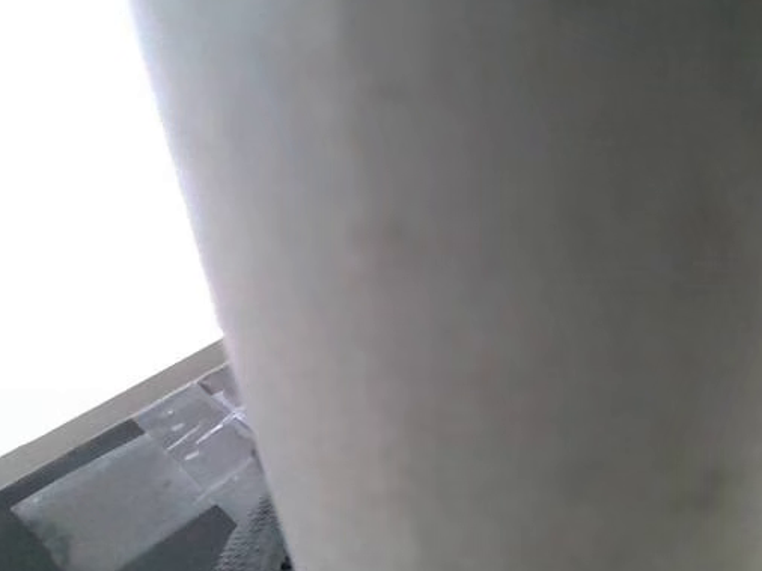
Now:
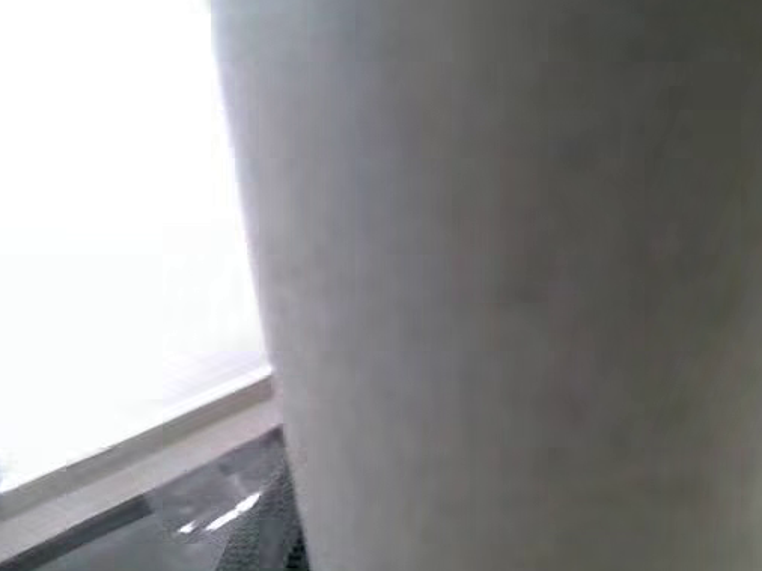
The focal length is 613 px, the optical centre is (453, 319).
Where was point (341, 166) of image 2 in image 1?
out of view
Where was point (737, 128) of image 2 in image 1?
out of view
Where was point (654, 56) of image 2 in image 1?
out of view
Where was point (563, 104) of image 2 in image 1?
out of view
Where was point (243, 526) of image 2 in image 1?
on the gripper
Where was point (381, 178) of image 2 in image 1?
out of view
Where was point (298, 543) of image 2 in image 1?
on the gripper
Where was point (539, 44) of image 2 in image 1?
out of view
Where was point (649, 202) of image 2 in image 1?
out of view
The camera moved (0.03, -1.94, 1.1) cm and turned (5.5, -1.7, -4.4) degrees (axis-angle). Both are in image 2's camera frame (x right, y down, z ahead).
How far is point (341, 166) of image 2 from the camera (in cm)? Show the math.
In image 1: out of view, so can't triangulate
Depth by eye ≈ 4.5 cm
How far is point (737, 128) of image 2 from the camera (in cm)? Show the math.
In image 1: out of view, so can't triangulate
Depth by eye ≈ 3.9 cm
